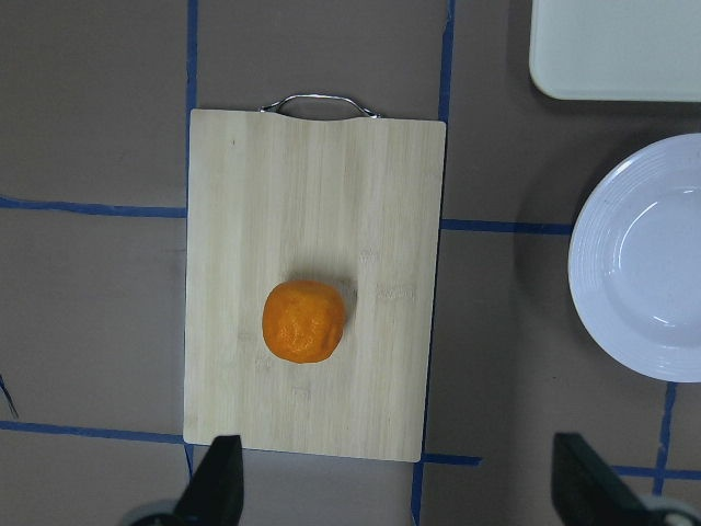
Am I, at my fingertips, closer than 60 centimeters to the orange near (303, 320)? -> Yes.
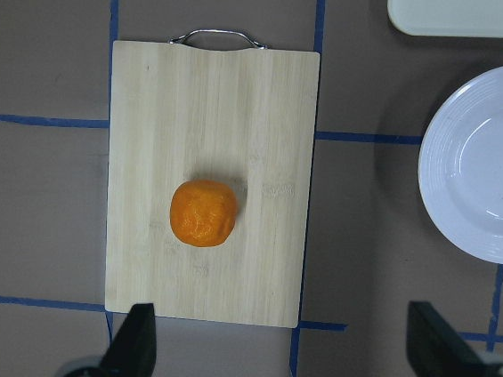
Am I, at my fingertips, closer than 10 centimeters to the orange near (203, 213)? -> No.
